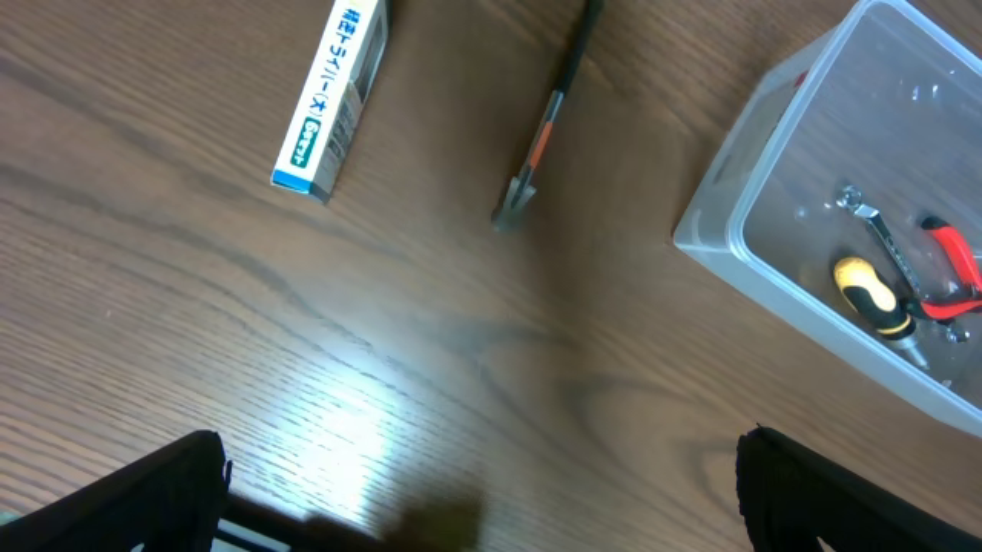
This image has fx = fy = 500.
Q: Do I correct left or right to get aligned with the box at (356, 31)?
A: Left
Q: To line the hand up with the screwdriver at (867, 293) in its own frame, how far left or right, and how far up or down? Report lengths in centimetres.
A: 28.9 centimetres to the right; 10.8 centimetres down
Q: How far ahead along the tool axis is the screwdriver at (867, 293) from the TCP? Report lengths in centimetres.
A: 26.8 centimetres
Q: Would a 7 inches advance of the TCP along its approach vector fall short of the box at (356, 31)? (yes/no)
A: Yes
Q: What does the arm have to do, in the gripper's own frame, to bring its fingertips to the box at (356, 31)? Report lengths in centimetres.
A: 7.6 centimetres to the left; 7.4 centimetres up; 23.4 centimetres forward
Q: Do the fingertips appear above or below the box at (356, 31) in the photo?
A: Below
